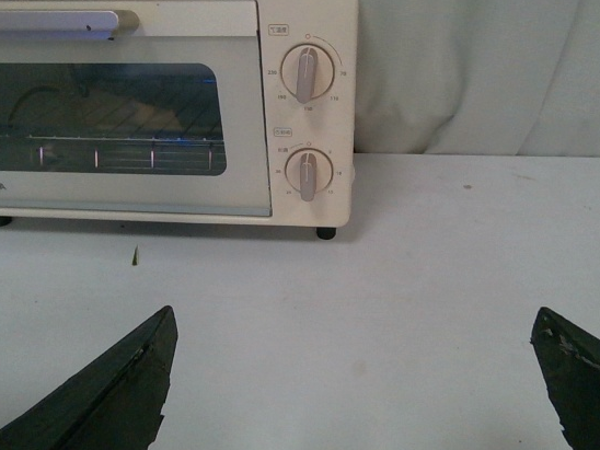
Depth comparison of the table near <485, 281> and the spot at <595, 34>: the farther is the spot at <595, 34>.
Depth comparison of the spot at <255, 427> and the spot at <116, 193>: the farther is the spot at <116, 193>.
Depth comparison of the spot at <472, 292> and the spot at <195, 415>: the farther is the spot at <472, 292>.
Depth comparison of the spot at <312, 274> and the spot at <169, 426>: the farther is the spot at <312, 274>.
